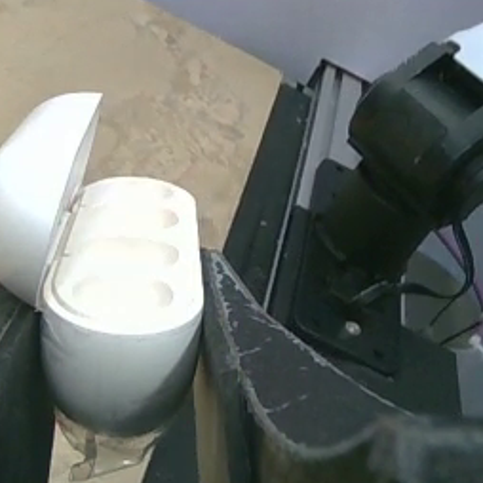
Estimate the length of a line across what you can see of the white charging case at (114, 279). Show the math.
Physical size ≈ 5.3 cm
Endpoints: (31, 113), (178, 407)
Size in the image = √((178 - 31)² + (407 - 113)²) = 329 px
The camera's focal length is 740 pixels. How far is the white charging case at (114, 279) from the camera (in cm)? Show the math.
Distance = focal length · physical size / size in the image = 740 · 5.3 / 329 = 11.9 cm
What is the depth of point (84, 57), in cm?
59.0
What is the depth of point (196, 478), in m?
0.338
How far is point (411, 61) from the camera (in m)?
0.433
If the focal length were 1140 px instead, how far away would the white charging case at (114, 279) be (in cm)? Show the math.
Distance = focal length · physical size / size in the image = 1140 · 5.3 / 329 = 18.4 cm
